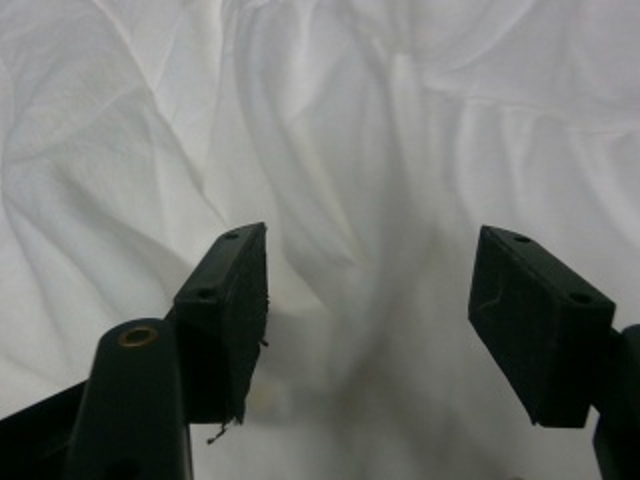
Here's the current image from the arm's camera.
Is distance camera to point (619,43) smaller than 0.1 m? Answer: no
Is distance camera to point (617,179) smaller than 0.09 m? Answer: no
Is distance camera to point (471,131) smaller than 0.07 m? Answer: no
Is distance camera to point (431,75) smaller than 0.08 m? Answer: no
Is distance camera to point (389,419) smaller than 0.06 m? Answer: no
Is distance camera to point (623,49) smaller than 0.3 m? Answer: yes
